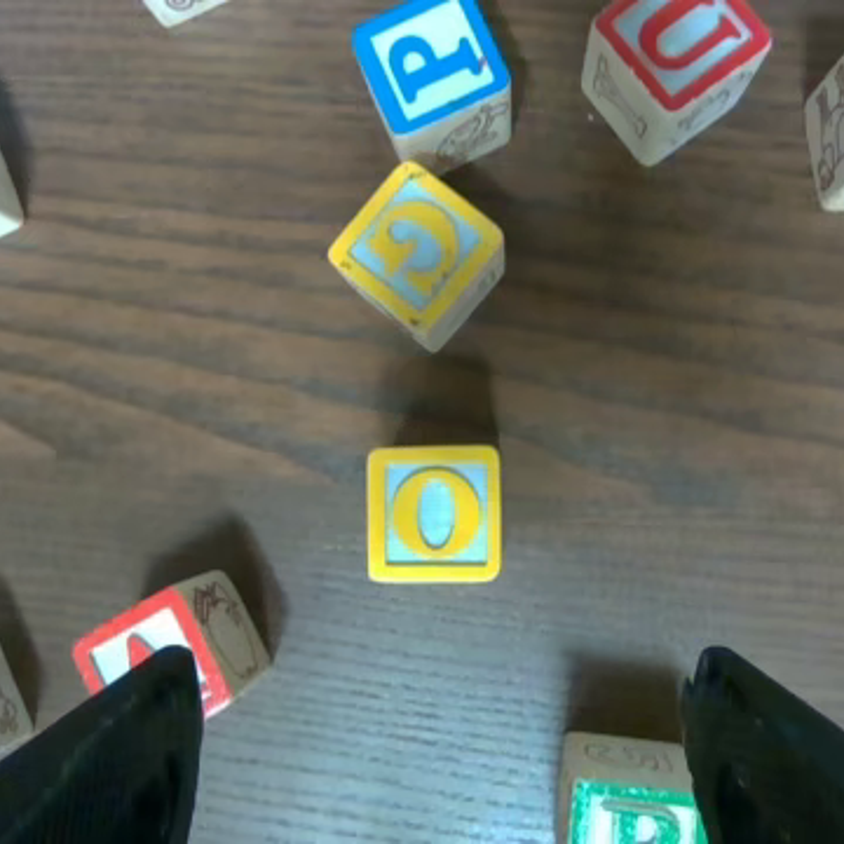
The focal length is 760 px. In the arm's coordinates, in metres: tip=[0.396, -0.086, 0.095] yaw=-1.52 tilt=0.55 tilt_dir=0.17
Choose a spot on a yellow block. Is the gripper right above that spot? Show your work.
Yellow block: at (448, 554)
Going straight down, the gripper lands at: (461, 588)
Gap right in the picture: about -0.002 m
Gap up in the picture: about 0.011 m
Picture right, in the arm's axes = (cos(yaw), sin(yaw)) = (cos(-1.52), sin(-1.52)) = (0.051, -0.999)
Picture up, in the arm's axes = (-sin(yaw), cos(yaw)) = (0.999, 0.051)
Move = gap right * picture right + gap up * picture up = -0.002 * (0.051, -0.999) + 0.011 * (0.999, 0.051) = (0.011, 0.003) m
Target = tip + move = (0.396, -0.086) + (0.011, 0.003) = (0.407, -0.083) m
Length of the move = sqrt(0.011^2 + 0.003^2) = 0.011 m
Lined up (within 0.02 m)? 0.011 < 0.02, so yes
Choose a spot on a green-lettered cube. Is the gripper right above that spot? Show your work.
Green-lettered cube: at (627, 805)
Going straight down, the gripper lands at: (461, 588)
Gap right in the picture: about 0.037 m
Gap up in the picture: about -0.042 m
Picture right, in the arm's axes = (cos(yaw), sin(yaw)) = (cos(-1.52), sin(-1.52)) = (0.051, -0.999)
Picture up, in the arm's axes = (-sin(yaw), cos(yaw)) = (0.999, 0.051)
Move = gap right * picture right + gap up * picture up = 0.037 * (0.051, -0.999) + (-0.042) * (0.999, 0.051) = (-0.040, -0.039) m
Target = tip + move = (0.396, -0.086) + (-0.040, -0.039) = (0.356, -0.125) m
Length of the move = sqrt((-0.040)^2 + (-0.039)^2) = 0.056 m
Lined up (within 0.02 m)? 0.056 >= 0.02, so no
